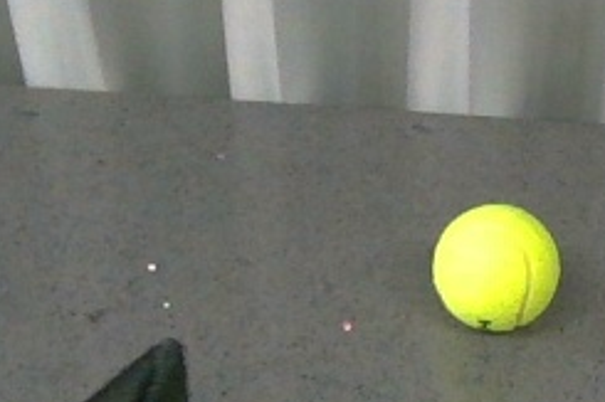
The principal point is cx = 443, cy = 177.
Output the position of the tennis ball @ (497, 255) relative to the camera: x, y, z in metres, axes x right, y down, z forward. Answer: (0.028, 0.040, 0.505)
